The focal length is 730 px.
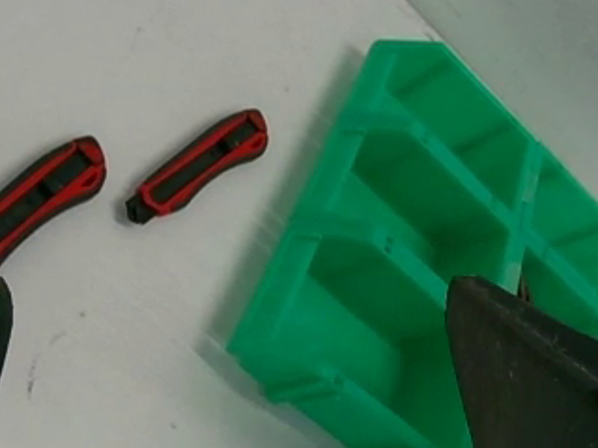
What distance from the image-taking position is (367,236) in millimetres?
520

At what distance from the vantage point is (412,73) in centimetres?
69.6

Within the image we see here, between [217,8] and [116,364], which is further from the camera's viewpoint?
[217,8]

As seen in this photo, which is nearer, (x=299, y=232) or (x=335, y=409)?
(x=335, y=409)

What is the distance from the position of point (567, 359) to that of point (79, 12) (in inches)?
19.63

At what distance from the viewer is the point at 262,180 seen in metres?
0.581

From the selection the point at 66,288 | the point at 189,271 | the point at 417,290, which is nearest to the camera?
the point at 66,288

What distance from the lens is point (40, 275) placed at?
438 millimetres

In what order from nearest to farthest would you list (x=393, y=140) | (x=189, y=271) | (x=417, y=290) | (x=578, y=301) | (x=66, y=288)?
(x=66, y=288)
(x=189, y=271)
(x=417, y=290)
(x=393, y=140)
(x=578, y=301)

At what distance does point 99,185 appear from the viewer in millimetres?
468

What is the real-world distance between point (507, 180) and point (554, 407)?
609mm

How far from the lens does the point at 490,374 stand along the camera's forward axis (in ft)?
0.416

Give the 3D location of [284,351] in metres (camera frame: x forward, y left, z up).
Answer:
(0.464, 0.009, -0.081)

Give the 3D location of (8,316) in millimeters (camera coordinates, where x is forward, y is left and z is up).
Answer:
(147, 60, -19)

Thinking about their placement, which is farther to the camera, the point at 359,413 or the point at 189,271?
the point at 189,271

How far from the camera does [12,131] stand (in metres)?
0.457

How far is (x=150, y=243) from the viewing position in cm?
49.5

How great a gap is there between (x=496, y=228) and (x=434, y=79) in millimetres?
157

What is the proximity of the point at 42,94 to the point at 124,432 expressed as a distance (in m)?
0.228

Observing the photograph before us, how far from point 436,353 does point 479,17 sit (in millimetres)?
395

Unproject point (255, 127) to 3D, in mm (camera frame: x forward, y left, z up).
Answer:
(570, 35, 75)

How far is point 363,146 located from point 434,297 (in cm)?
15.0

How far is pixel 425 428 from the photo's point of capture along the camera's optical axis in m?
0.545
